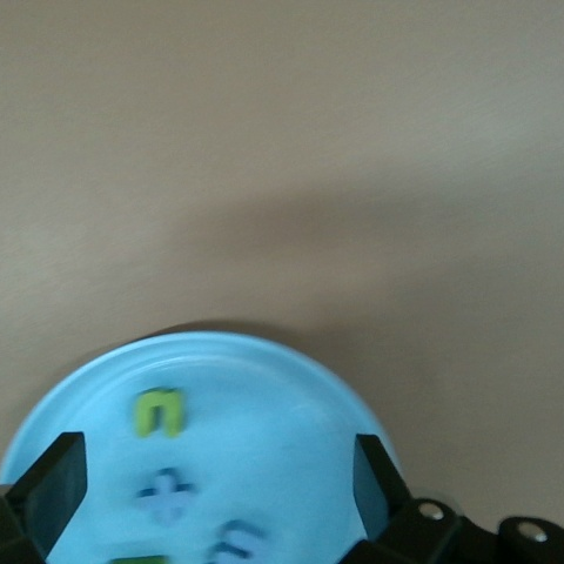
Can you measure the yellow-green letter at (159, 397) to the blue cross-shaped letter at (168, 496)? 5.5 centimetres
Any idea how wide the yellow-green letter at (159, 397) is? 2.6 centimetres
